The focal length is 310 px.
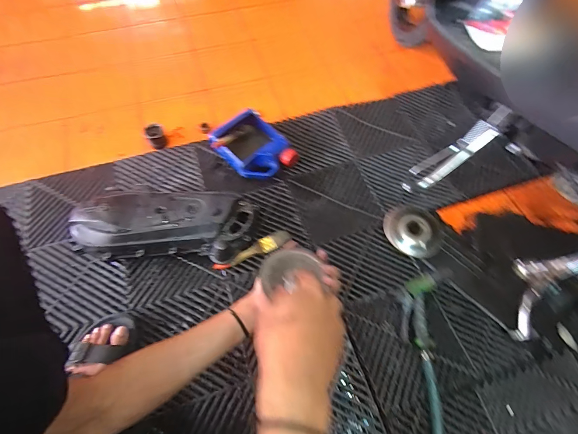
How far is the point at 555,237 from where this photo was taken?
2.244 feet

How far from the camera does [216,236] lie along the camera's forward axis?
658mm

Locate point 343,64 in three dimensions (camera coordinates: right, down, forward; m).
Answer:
(0.201, -0.561, 1.142)

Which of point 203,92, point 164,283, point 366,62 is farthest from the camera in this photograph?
point 366,62

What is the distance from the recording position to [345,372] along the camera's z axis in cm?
59.2

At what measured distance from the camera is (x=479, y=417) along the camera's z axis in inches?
21.97

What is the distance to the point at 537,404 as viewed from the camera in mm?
573

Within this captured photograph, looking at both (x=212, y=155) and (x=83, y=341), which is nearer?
(x=83, y=341)

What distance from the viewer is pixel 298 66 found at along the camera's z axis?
1.137m

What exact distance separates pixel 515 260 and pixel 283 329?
0.676m

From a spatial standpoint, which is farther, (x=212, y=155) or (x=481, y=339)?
(x=212, y=155)

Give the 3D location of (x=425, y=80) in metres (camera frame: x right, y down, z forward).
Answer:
(0.502, -0.504, 1.141)

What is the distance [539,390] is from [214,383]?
23.97 inches

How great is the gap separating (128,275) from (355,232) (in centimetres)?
51.3

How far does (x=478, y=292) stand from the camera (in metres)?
0.665

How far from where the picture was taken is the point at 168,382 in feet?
1.352

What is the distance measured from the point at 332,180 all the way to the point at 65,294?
651 mm

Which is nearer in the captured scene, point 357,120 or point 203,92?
point 357,120

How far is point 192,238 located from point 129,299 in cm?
18.1

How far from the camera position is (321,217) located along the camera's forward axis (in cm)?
74.4

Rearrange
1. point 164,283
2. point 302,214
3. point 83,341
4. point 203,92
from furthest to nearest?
point 203,92 → point 302,214 → point 164,283 → point 83,341

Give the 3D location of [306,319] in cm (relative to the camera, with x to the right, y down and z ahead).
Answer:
(1.5, 8.6, 25.8)

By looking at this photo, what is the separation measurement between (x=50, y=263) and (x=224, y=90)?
0.658 meters
